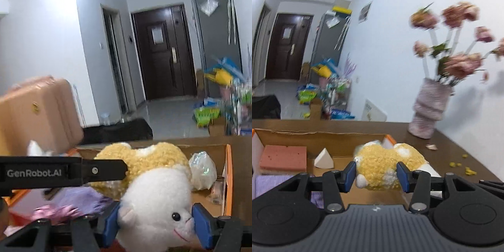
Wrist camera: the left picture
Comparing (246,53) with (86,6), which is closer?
(246,53)

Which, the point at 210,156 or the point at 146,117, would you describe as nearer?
the point at 210,156

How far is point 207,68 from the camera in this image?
8.914ft

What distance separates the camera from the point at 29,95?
54.8 centimetres

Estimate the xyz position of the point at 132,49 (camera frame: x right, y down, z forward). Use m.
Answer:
(0.094, -1.633, 4.430)

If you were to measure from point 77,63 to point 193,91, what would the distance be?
8.948 feet

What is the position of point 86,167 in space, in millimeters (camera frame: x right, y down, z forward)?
(-29, 30, 156)

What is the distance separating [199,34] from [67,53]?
1776 mm

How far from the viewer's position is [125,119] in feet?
12.06

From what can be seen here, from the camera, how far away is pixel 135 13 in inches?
172.15

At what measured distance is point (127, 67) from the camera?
4.15 m

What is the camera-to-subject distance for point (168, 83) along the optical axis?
4668mm

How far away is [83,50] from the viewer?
2718mm

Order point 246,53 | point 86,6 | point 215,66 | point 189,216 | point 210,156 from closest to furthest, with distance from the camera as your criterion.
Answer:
point 189,216, point 210,156, point 246,53, point 215,66, point 86,6

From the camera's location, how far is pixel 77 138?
660mm

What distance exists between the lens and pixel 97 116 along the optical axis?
2958mm

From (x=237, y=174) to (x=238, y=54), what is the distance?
2.70m

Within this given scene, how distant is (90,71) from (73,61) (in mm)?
265

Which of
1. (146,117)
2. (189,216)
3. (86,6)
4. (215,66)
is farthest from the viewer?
(146,117)

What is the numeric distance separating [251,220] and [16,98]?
2.049ft

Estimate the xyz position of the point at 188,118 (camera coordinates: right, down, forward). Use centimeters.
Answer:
(94.6, -13.3, 322.0)

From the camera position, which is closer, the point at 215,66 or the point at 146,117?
the point at 215,66

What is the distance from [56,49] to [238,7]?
2.41 meters
